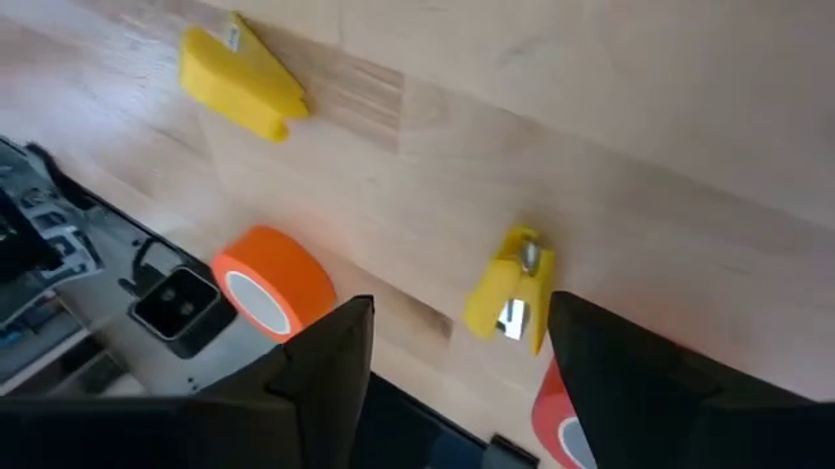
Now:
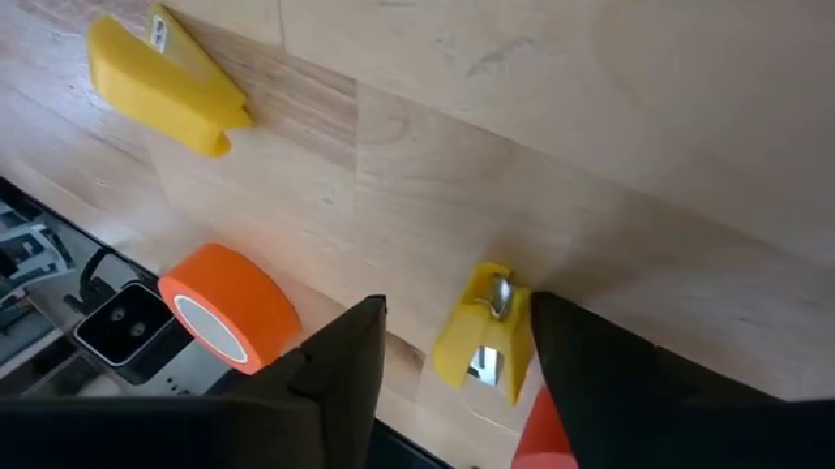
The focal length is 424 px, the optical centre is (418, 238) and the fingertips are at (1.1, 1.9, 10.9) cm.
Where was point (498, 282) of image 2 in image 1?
[527, 244]
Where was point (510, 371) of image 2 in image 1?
[536, 322]
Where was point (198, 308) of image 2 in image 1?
[249, 282]
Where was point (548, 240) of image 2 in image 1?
[568, 207]
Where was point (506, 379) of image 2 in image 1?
[531, 330]
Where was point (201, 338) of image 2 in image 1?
[246, 312]
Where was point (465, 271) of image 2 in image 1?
[494, 238]
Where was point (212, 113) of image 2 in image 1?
[275, 104]
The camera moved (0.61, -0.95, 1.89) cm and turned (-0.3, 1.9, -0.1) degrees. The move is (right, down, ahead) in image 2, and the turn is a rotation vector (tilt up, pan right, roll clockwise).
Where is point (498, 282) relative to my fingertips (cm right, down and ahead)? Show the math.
Same point in image 1: (527, 244)
Lens distortion: small
Corrected for the turn = (527, 244) rotated by (0.3, -1.9, 0.1) degrees = (512, 242)
Parallax in y = 242 - 282 = -40 px
Pixels from centre = 242 - 238 = 4 px
Depth = (focal length · move down - pixels from centre · move ahead) / parallax = (424 · (-0.95) - 4 · 1.89) / (-40) = (-402.8 - 7.56) / (-40) = -410.36 / (-40) = 10.3 cm
Right of the camera = (x - centre x) · depth / focal length = (498 - 418) · 10.3 / 424 = 1.9 cm
Down from the camera = (y - centre y) · depth / focal length = (282 - 238) · 10.3 / 424 = 1.1 cm
Offset = (right, down, depth) - fingertips = (1.9, 1.1, 10.3) - (1.1, 1.9, 10.9) = (0.8, -0.8, -0.6) cm
Would the fingertips close on that exact spot? yes
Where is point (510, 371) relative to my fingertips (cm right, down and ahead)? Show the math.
Same point in image 1: (536, 322)
Lens distortion: small
Corrected for the turn = (536, 322) rotated by (0.3, -1.9, 0.1) degrees = (521, 319)
Parallax in y = 319 - 371 = -52 px
Pixels from centre = 319 - 238 = 81 px
Depth = (focal length · move down - pixels from centre · move ahead) / parallax = (424 · (-0.95) - 81 · 1.89) / (-52) = (-402.8 - 153.09) / (-52) = -555.89 / (-52) = 10.7 cm
Right of the camera = (x - centre x) · depth / focal length = (510 - 418) · 10.7 / 424 = 2.3 cm
Down from the camera = (y - centre y) · depth / focal length = (371 - 238) · 10.7 / 424 = 3.4 cm
Offset = (right, down, depth) - fingertips = (2.3, 3.4, 10.7) - (1.1, 1.9, 10.9) = (1.2, 1.5, -0.2) cm
Would the fingertips close on that exact spot? maybe
